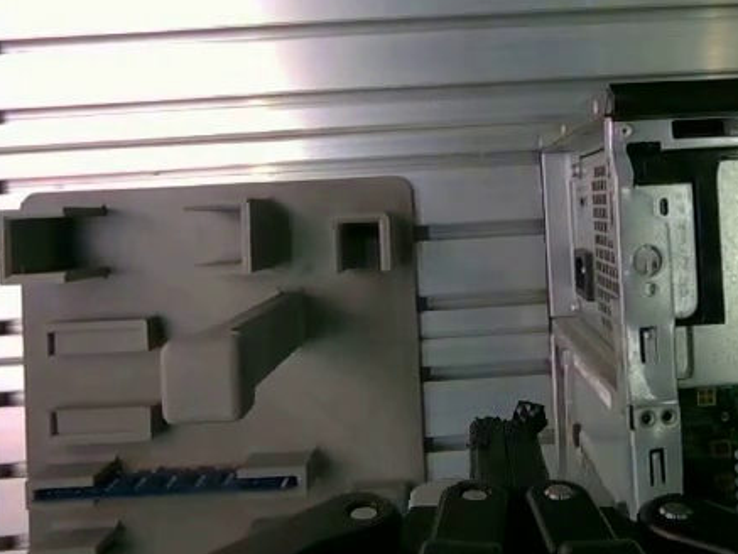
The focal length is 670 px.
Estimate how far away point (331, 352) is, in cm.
37.1
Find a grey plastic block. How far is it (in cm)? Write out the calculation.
Position in the image: (215, 369)
Edge pixels: (220, 327), (253, 403)
Size in the image = √((253 - 220)² + (403 - 327)²) = 83 px
Actual size ≈ 3.0 cm
Depth = focal length · actual size / size in the image = 670 · 3.0 / 83 = 24.2 cm
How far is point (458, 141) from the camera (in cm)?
38.2
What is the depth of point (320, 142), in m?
0.381
